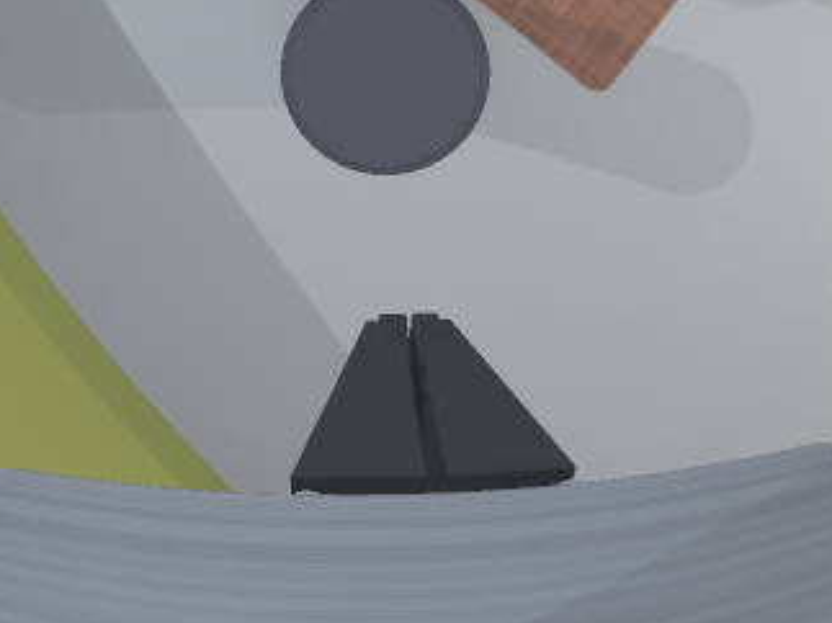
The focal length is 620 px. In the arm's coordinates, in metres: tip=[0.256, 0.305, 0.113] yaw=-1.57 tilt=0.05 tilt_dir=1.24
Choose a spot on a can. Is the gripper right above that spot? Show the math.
Can: at (385, 73)
Spot straight below the gripper: (400, 133)
Offset right in the picture ≈ -0.006 m
Offset up in the picture ≈ 0.047 m
Picture right, in the arm's axes = (cos(yaw), sin(yaw)) = (cos(-1.57), sin(-1.57)) = (0.001, -1.000)
Picture up, in the arm's axes = (-sin(yaw), cos(yaw)) = (1.000, 0.001)
Move = offset right · picture right + offset up · picture up = -0.006 · (0.001, -1.000) + 0.047 · (1.000, 0.001) = (0.047, 0.006) m
Target = tip + move = (0.256, 0.305) + (0.047, 0.006) = (0.303, 0.311) m
Distance to move = √(0.047² + 0.006²) = 0.047 m
Lined up (within 0.02 m)? 0.047 ≥ 0.02, so no
